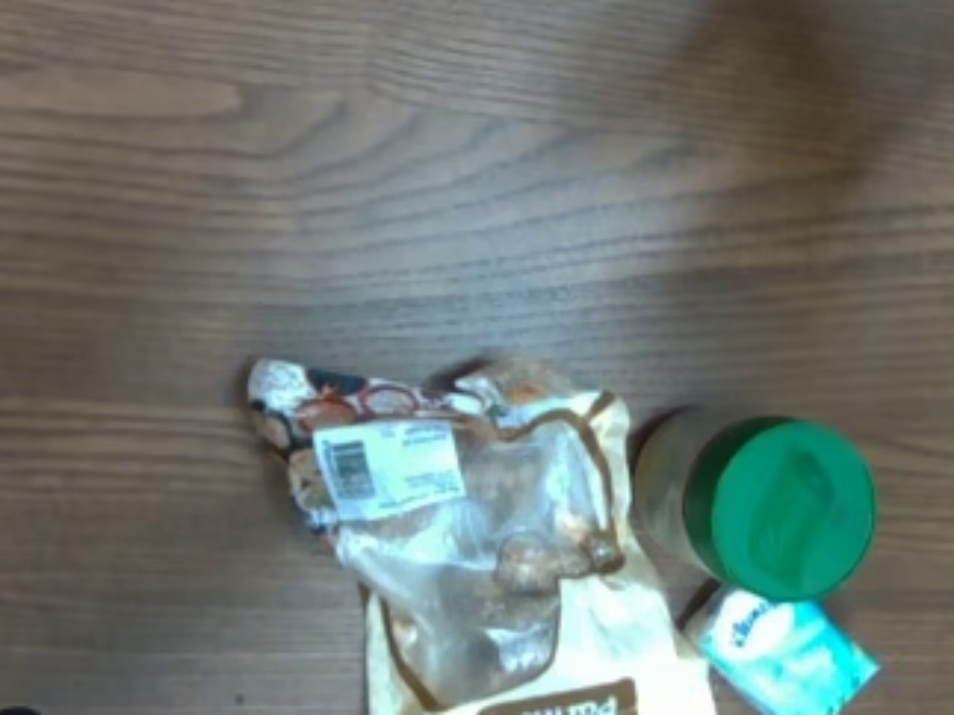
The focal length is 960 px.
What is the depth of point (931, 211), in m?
0.439
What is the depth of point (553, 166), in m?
0.395
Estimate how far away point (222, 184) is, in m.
0.365
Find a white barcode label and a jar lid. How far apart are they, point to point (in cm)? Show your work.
White barcode label: at (385, 459), depth ~ 34.6 cm
Jar lid: at (778, 500), depth ~ 34.2 cm
Offset across the image ~ 14.1 cm
Depth offset = 34.6 - 34.2 = 0.4 cm
Total distance = sqrt(offset across the image**2 + depth offset**2) = sqrt(14.1**2 + 0.4**2) = 14.1 cm
